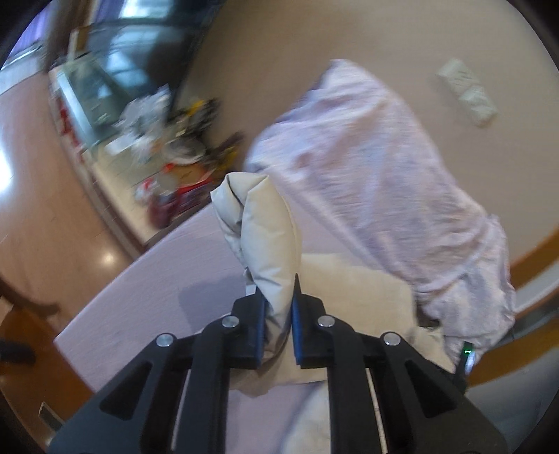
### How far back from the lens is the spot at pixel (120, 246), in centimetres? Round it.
79cm

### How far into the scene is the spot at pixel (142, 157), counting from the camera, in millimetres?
535mm

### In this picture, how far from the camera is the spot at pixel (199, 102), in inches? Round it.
24in

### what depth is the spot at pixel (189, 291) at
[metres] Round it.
0.23m

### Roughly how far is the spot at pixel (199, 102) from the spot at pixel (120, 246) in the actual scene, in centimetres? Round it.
71cm

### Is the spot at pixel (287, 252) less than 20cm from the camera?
yes

